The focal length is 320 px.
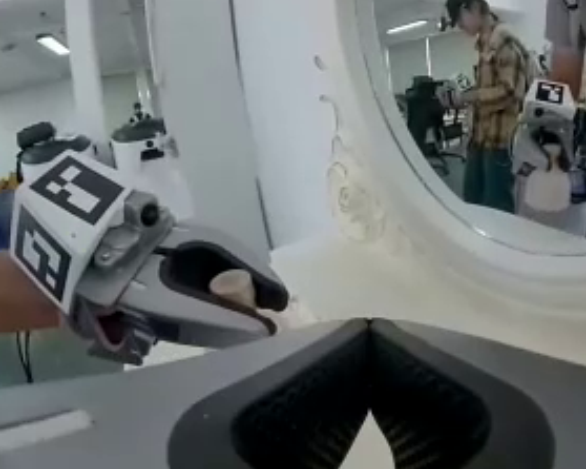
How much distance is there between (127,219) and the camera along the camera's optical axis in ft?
0.765

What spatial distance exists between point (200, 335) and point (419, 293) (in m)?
0.321

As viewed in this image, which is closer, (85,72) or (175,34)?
(175,34)

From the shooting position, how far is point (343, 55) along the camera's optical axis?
1.319 ft

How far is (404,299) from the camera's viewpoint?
0.445 meters

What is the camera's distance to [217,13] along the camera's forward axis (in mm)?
983

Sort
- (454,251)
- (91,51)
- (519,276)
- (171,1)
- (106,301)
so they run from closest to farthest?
(106,301) < (519,276) < (454,251) < (171,1) < (91,51)

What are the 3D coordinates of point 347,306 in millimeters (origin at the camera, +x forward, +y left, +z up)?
(493, -81, -111)

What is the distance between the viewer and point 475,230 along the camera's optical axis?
31.9cm

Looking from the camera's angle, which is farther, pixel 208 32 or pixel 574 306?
pixel 208 32

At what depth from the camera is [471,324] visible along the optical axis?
350 millimetres

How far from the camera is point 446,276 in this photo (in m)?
0.383

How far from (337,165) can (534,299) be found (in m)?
0.366

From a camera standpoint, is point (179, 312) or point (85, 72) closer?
point (179, 312)

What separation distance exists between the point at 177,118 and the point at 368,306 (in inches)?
37.39

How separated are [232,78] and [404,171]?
92.6cm

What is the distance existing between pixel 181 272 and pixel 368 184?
315 millimetres

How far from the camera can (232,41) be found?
3.404ft

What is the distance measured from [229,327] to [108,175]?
0.145 metres

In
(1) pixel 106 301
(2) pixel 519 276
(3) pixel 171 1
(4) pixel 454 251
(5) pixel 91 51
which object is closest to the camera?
(1) pixel 106 301

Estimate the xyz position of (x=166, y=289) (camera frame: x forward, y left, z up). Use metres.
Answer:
(0.217, 0.083, -0.037)

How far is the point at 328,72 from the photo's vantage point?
45.6 centimetres

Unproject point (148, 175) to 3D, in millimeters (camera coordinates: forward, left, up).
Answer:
(2417, 1121, 410)
